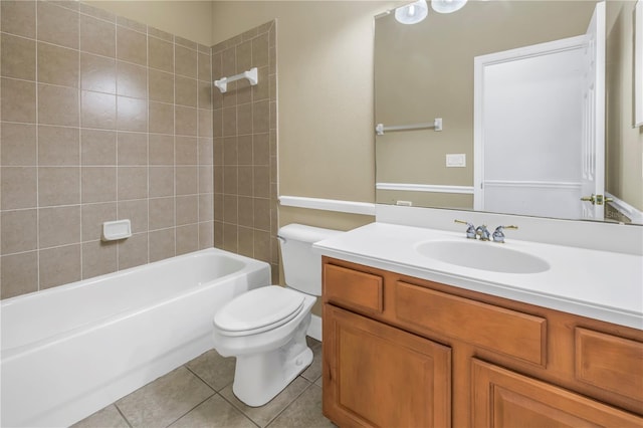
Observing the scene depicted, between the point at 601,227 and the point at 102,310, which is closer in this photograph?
the point at 601,227

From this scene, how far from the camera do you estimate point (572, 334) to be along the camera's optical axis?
2.49ft

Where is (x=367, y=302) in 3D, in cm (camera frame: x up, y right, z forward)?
(-32, 17, 113)

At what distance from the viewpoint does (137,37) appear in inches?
84.5

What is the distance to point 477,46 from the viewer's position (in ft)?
4.60

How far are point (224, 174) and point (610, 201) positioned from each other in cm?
237

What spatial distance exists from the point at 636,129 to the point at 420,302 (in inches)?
37.8

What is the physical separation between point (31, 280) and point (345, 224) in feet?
6.10

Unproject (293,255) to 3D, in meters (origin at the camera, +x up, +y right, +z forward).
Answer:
(-0.25, -0.17, 1.87)

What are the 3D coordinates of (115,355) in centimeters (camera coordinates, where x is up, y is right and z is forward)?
(-68, -99, 148)

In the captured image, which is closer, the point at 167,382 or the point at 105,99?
the point at 167,382

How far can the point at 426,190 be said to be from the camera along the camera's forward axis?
5.13 feet

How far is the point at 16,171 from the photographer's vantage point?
1.72 m

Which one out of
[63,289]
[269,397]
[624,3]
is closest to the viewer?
[624,3]

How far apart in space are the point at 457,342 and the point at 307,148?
1437mm

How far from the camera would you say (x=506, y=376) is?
0.85m

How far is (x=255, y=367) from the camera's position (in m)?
1.47

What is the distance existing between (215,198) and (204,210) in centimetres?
14

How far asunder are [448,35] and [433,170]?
2.07 ft

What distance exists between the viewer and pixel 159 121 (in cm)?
229

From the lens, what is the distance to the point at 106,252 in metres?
2.10

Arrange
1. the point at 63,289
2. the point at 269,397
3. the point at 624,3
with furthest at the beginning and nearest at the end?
the point at 63,289 > the point at 269,397 > the point at 624,3

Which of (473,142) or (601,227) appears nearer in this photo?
(601,227)
